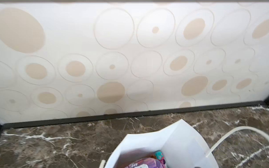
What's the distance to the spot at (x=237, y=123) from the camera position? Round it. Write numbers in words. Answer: sixty-six centimetres
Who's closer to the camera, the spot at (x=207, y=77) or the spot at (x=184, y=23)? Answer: the spot at (x=184, y=23)
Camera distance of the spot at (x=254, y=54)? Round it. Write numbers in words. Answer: fifty-seven centimetres
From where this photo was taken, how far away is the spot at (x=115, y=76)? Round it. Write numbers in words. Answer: forty-nine centimetres
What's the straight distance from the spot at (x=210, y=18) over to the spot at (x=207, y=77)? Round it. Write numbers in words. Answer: twenty-four centimetres
